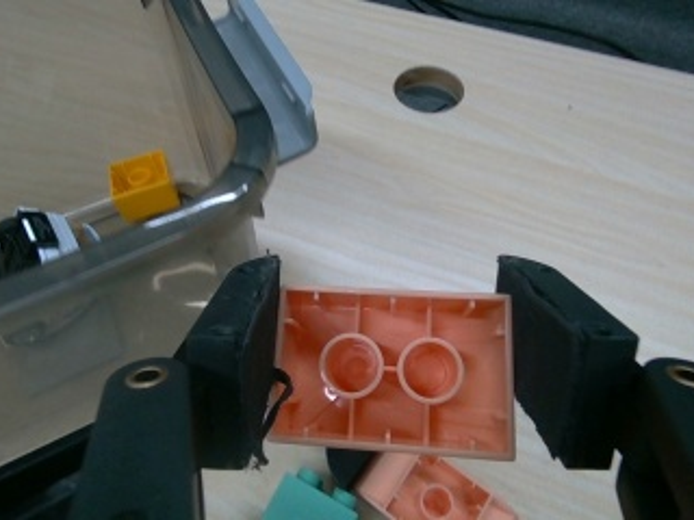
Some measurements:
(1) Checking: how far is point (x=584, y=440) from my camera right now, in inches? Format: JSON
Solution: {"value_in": 2.9}
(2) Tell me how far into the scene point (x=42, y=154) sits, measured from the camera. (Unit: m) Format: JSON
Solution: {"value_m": 0.309}
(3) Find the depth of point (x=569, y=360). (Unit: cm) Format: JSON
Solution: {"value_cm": 7.3}
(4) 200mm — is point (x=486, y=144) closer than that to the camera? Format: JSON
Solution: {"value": false}
